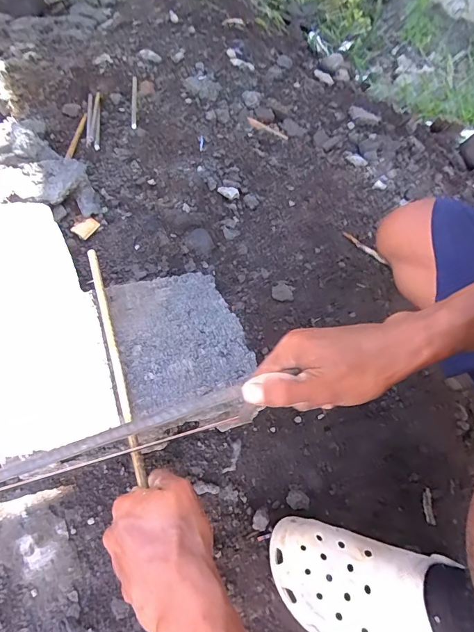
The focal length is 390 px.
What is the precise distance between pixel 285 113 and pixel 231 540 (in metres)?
1.013

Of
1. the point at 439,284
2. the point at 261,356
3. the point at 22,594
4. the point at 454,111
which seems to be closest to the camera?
the point at 22,594

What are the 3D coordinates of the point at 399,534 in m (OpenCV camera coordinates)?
(0.196, 0.271, 0.499)

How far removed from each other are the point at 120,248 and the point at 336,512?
504 mm

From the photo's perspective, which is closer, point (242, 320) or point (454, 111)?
point (242, 320)

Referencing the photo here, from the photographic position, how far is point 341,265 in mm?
810

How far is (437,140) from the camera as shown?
5.154 ft

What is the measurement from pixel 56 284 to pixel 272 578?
19.21 inches

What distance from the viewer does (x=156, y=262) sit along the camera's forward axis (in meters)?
0.658

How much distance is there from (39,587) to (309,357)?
36.4 centimetres

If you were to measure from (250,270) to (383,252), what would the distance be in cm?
22.2

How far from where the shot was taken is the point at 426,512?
54.8 cm

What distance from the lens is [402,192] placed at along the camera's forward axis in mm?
1057

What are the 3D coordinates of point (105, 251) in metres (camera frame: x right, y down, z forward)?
(-0.223, -0.106, 0.636)

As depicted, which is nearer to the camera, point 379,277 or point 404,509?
point 404,509

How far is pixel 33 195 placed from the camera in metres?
0.619

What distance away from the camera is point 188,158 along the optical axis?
830 mm

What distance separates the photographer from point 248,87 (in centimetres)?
111.5

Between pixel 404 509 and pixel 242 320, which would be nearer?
pixel 404 509

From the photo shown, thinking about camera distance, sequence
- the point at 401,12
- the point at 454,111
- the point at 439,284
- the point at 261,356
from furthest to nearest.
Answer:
1. the point at 401,12
2. the point at 454,111
3. the point at 261,356
4. the point at 439,284

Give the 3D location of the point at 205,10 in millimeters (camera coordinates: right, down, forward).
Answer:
(-127, -1079, 1458)

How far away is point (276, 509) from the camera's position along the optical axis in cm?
48.4

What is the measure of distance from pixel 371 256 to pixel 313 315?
24.5cm
